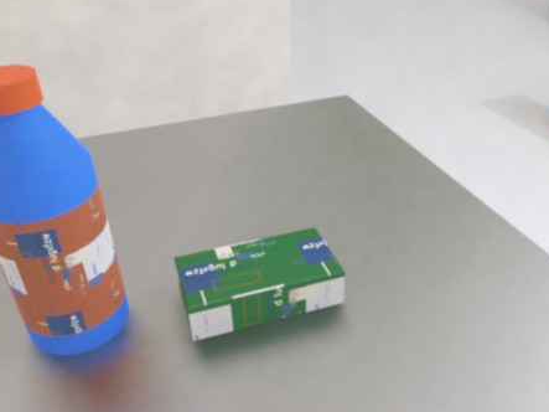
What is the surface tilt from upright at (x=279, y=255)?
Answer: approximately 90 deg
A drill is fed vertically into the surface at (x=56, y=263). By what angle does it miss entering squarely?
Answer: approximately 90 deg
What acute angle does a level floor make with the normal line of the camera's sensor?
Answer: approximately 33 deg
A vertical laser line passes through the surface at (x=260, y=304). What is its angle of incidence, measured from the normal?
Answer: approximately 90 deg
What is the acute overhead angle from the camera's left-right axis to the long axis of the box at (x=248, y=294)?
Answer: approximately 18 deg
